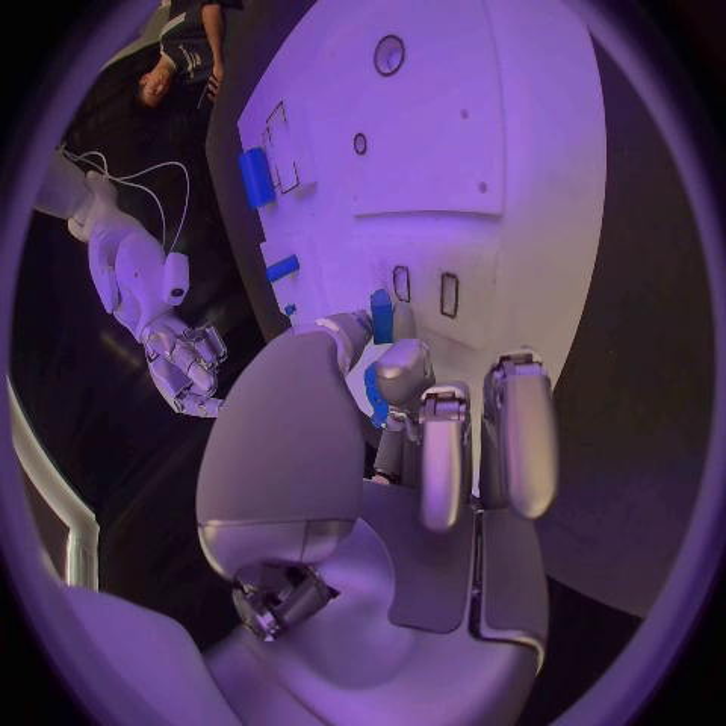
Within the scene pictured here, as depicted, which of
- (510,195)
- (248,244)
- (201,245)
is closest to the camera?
(510,195)

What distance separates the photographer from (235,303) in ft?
3.203

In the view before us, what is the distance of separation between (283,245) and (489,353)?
0.246 meters

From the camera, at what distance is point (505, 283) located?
0.096 metres

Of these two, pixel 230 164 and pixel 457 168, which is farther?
pixel 230 164

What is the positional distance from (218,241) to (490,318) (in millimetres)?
1165

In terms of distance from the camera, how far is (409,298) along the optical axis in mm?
144

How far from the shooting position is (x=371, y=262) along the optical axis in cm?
15.5

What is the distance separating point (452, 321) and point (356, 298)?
100 mm

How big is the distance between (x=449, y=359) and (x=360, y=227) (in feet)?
0.360

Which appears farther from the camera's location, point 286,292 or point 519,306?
point 286,292

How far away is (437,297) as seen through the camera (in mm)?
127

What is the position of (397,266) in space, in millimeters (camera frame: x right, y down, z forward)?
(21, -55, 138)

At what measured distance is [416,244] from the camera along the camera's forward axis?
0.393 feet

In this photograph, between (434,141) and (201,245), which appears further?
(201,245)

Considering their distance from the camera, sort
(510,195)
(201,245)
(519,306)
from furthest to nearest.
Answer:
1. (201,245)
2. (519,306)
3. (510,195)

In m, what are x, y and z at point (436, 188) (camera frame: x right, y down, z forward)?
(0.038, -0.077, 0.093)

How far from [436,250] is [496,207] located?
0.042 m

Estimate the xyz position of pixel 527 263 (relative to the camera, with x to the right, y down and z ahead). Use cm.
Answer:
(8.4, -4.2, 8.3)

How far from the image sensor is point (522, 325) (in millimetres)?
99

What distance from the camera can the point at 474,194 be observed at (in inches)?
3.19

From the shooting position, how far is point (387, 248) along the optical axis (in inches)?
5.41
